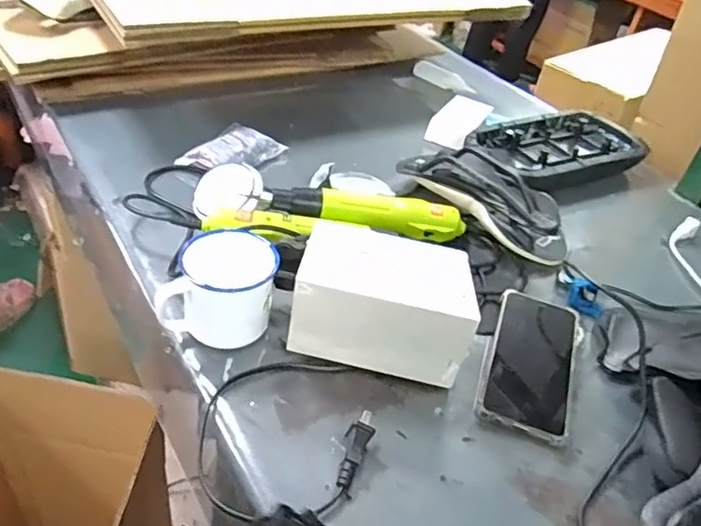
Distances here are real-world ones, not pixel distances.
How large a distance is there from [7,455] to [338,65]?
0.85m

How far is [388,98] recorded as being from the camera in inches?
40.96

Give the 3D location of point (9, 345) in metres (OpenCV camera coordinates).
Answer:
(-0.891, 0.214, 1.517)

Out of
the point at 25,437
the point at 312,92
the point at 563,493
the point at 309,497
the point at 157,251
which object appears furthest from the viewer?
the point at 312,92

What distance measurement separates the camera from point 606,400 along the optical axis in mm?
585

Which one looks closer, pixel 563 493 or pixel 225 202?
pixel 563 493

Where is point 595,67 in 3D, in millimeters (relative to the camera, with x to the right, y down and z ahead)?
(902, -721, 2270)

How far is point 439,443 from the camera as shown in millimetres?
514

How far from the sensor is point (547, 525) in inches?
18.82

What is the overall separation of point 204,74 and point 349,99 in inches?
9.62

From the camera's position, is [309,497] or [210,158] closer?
[309,497]

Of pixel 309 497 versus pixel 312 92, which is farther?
pixel 312 92

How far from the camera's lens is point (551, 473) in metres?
0.51

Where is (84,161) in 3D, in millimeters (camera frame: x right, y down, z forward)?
(-352, -135, 775)

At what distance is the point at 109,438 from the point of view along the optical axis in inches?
37.21

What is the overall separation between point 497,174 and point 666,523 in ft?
1.41

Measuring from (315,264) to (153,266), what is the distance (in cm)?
20.4

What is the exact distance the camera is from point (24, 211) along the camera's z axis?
187.8 centimetres

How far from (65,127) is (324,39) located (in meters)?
0.46

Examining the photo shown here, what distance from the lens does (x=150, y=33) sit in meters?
0.74

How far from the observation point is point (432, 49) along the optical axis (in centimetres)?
119.9

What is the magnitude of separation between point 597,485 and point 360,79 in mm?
811

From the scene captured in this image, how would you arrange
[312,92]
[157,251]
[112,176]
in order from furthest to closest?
[312,92] > [112,176] > [157,251]
